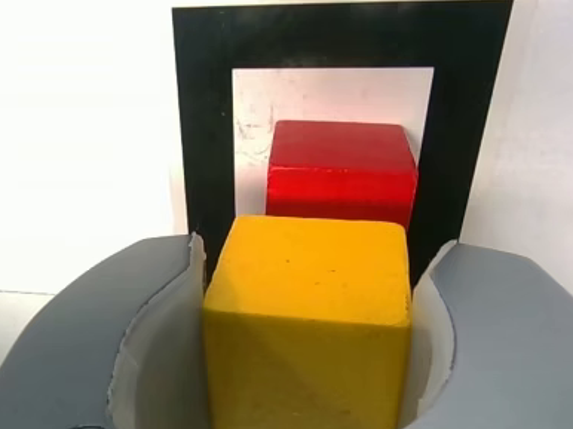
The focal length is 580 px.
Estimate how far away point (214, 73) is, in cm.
18.4
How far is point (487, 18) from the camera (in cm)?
16.3
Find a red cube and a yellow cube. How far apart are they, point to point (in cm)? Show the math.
Red cube: pixel (331, 171), depth ~ 15.4 cm
Yellow cube: pixel (305, 316), depth ~ 10.8 cm
Offset in the image plane ~ 4.0 cm
Depth offset = 15.4 - 10.8 = 4.6 cm
Distance = sqrt(offset in the image plane**2 + depth offset**2) = sqrt(4.0**2 + 4.6**2) = 6.1 cm
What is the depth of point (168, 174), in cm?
20.7
